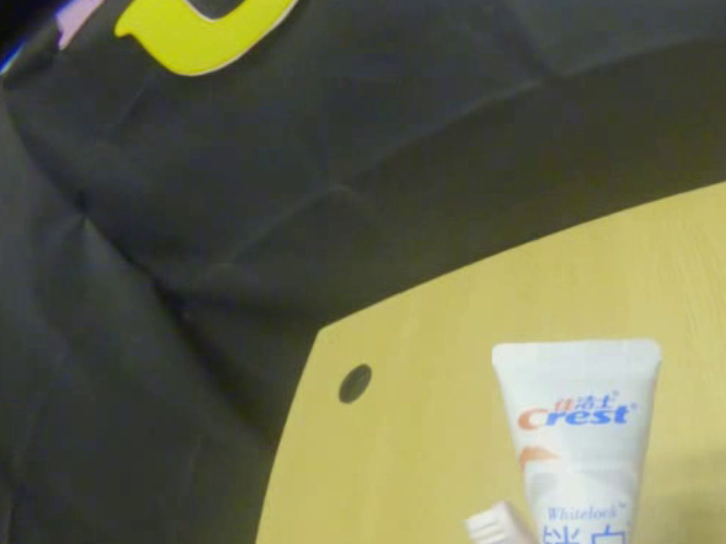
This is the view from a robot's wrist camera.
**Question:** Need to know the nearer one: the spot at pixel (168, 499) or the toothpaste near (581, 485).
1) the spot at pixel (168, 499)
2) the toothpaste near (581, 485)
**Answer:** 2

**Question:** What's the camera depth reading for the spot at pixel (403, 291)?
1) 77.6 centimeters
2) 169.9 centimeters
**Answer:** 1

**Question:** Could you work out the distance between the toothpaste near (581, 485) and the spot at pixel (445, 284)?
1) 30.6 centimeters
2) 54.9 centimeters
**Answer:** 2

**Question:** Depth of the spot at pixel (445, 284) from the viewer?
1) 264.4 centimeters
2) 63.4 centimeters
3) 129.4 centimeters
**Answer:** 2

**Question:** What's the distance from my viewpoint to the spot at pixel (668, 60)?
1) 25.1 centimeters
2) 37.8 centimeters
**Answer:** 2

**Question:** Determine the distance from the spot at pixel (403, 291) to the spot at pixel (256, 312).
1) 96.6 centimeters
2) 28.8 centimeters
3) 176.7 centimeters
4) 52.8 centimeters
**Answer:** 2

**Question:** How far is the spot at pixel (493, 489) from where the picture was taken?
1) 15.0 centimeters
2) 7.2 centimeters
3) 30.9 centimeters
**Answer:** 3

